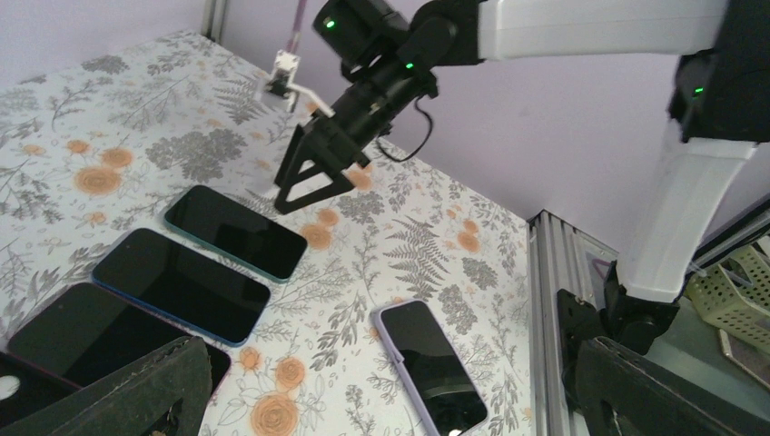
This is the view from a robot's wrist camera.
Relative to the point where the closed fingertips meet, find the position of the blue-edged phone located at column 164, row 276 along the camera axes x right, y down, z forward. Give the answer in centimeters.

(-20.8, 2.1, 26.7)

